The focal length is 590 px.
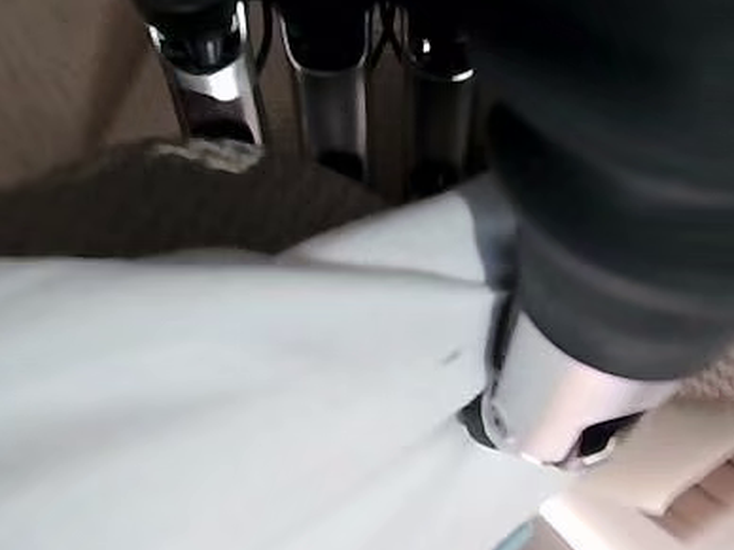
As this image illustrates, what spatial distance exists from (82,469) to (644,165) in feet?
0.296

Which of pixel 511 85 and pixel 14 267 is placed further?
pixel 14 267

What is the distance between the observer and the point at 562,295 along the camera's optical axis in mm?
86

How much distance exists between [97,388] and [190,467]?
0.020 meters

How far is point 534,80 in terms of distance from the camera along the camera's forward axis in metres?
0.065

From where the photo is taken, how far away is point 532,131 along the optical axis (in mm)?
73

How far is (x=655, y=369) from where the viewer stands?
0.091m

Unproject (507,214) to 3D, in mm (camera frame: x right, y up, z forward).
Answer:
(23, 10, 99)

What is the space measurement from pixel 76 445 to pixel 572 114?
86mm

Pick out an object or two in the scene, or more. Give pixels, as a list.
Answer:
- white cloth [114, 465]

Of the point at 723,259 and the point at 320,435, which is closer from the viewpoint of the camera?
the point at 723,259

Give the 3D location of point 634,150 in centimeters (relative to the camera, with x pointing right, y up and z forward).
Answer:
(2.7, 1.3, 6.3)

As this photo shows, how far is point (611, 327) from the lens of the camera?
0.086m

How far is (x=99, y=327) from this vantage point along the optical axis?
0.096 meters

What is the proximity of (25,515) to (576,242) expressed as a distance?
0.090 meters

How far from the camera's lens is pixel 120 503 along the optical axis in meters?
0.094

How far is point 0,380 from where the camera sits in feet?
0.296
